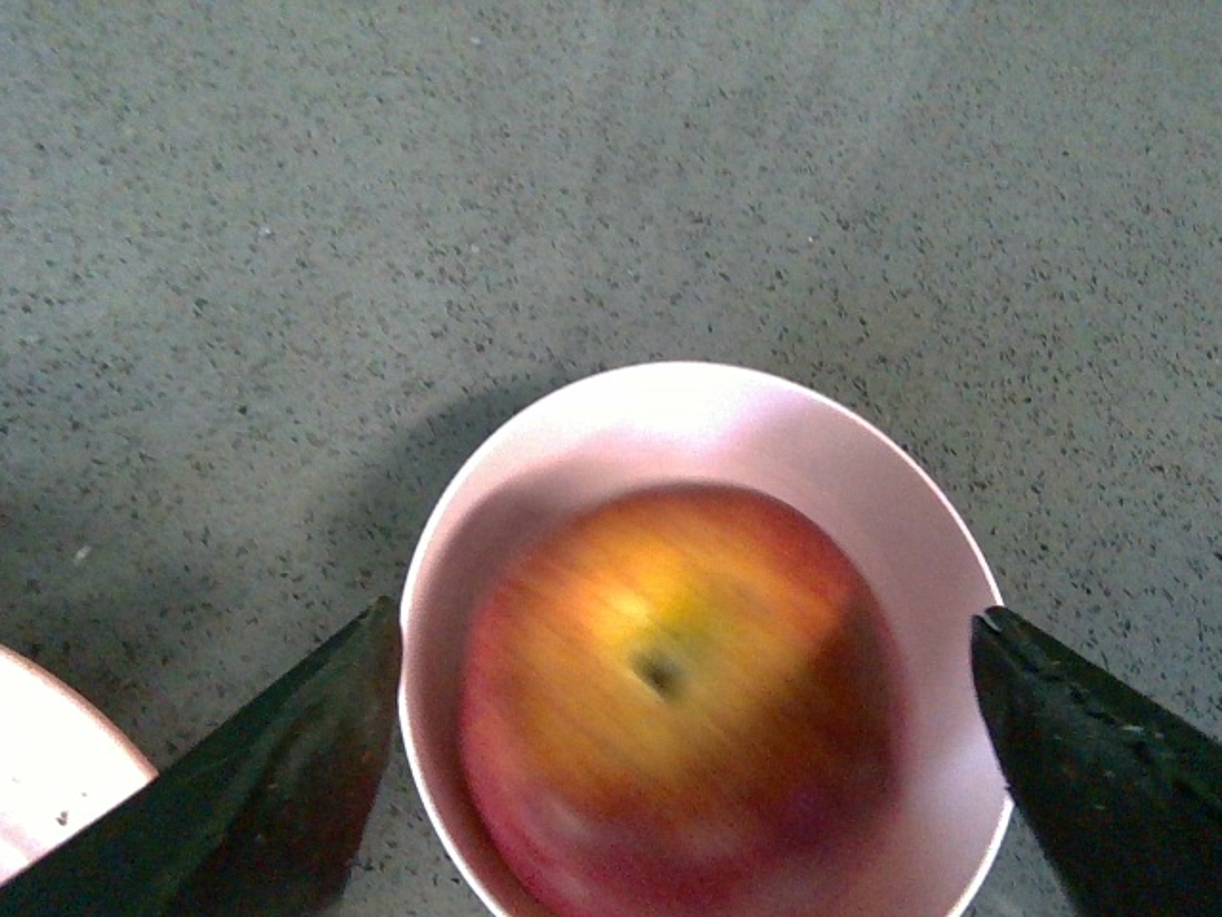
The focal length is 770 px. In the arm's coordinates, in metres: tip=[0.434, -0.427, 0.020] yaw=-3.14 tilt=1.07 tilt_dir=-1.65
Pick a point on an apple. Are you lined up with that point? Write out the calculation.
Apple: at (676, 726)
Spot straight below the gripper: (656, 655)
Offset right in the picture ≈ 0.003 m
Offset up in the picture ≈ -0.010 m
Picture right, in the arm's axes = (cos(yaw), sin(yaw)) = (cos(-3.14), sin(-3.14)) = (-1.000, -0.002)
Picture up, in the arm's axes = (-sin(yaw), cos(yaw)) = (0.002, -1.000)
Move = offset right × picture right + offset up × picture up = 0.003 × (-1.000, -0.002) + (-0.010) × (0.002, -1.000) = (-0.003, 0.010) m
New position = tip + move = (0.434, -0.427) + (-0.003, 0.010) = (0.431, -0.417) m
Distance to move = √((-0.003)² + 0.010²) = 0.010 m
Lined up (within 0.02 m)? 0.010 < 0.02, so yes
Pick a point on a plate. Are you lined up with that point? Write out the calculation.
Plate: at (69, 765)
Spot straight below the gripper: (656, 655)
Offset right in the picture ≈ -0.095 m
Offset up in the picture ≈ -0.012 m
Picture right, in the arm's axes = (cos(yaw), sin(yaw)) = (cos(-3.14), sin(-3.14)) = (-1.000, -0.002)
Picture up, in the arm's axes = (-sin(yaw), cos(yaw)) = (0.002, -1.000)
Move = offset right × picture right + offset up × picture up = -0.095 × (-1.000, -0.002) + (-0.012) × (0.002, -1.000) = (0.095, 0.012) m
New position = tip + move = (0.434, -0.427) + (0.095, 0.012) = (0.529, -0.415) m
Distance to move = √(0.095² + 0.012²) = 0.096 m
Lined up (within 0.02 m)? 0.096 ≥ 0.02, so no
